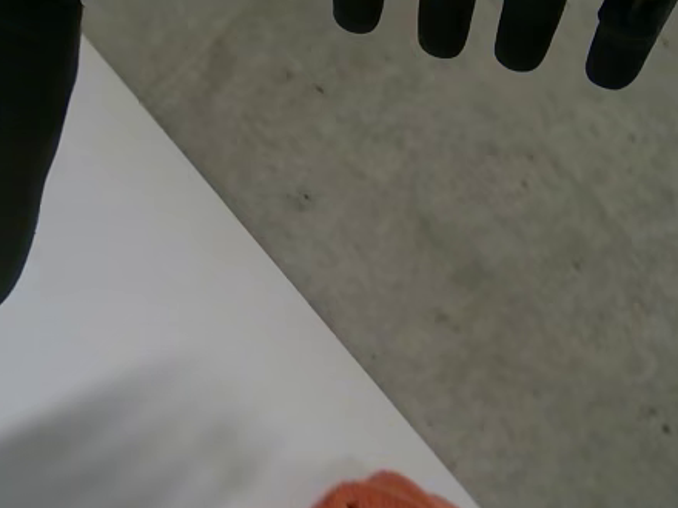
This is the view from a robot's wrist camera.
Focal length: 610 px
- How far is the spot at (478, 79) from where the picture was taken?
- 0.631 metres.
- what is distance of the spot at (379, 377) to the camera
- 0.685 metres.
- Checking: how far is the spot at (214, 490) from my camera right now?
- 0.338 metres.
